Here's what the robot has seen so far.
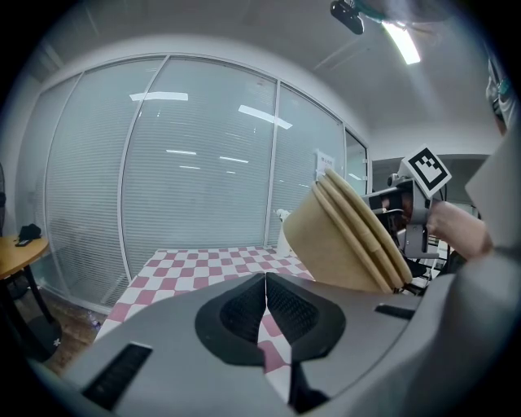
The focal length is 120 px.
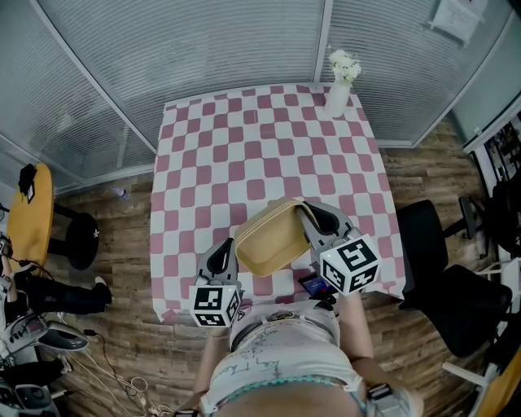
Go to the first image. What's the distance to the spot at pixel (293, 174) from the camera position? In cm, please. 107.3cm.
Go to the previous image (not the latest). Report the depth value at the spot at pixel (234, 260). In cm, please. 68.4cm.
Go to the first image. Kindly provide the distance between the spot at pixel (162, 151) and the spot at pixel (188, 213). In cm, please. 45.6cm.
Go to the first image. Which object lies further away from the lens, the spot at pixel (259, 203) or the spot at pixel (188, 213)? The spot at pixel (259, 203).
